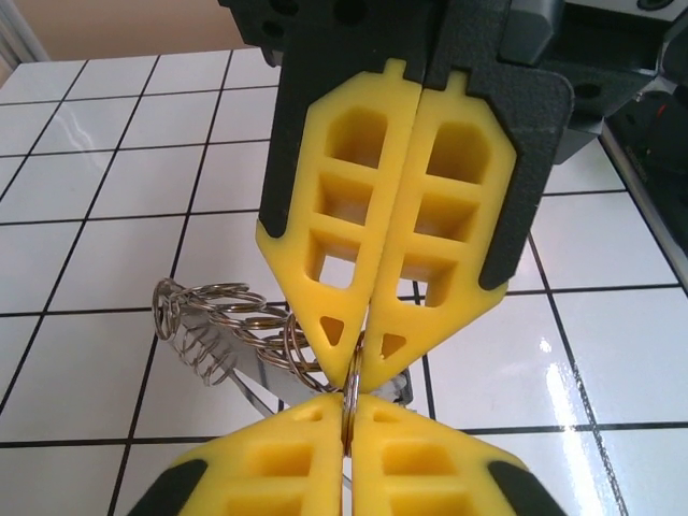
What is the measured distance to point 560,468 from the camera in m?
0.253

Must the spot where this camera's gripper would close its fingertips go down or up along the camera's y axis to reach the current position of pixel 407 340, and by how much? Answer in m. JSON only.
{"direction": "up", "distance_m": 0.018}

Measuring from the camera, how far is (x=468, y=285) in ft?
0.276

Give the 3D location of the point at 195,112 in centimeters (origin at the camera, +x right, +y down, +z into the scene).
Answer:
(-17.0, -17.1, 49.0)

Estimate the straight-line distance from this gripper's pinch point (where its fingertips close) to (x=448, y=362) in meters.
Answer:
0.219

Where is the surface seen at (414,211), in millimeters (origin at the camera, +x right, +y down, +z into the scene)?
(14, -10, 83)

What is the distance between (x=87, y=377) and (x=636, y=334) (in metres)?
0.396

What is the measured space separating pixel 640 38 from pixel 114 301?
1.197ft

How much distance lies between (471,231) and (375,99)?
0.031 m

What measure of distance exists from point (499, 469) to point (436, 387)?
235 mm

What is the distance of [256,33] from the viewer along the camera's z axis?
107 mm

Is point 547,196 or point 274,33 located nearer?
point 274,33

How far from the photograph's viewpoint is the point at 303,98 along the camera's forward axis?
0.081 meters

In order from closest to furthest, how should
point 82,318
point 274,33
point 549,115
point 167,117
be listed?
point 549,115 < point 274,33 < point 82,318 < point 167,117

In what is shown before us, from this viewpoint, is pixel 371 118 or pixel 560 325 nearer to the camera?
pixel 371 118

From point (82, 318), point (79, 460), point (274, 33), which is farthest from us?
point (82, 318)

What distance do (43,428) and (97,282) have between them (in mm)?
119

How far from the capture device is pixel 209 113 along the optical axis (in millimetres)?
486

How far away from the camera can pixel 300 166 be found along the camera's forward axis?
83 mm

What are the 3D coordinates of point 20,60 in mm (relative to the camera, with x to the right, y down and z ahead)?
(-463, -288, 608)

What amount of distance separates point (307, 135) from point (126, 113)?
1.660 ft

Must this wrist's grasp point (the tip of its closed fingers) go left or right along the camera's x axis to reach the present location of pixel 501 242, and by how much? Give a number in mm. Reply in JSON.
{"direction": "right", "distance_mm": 29}

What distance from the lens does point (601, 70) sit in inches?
3.77

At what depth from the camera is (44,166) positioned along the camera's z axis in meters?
0.451

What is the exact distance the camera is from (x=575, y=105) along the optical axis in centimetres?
10.9

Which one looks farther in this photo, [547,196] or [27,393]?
[547,196]

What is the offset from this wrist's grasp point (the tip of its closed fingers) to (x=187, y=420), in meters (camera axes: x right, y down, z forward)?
(-0.105, 0.074, 0.191)
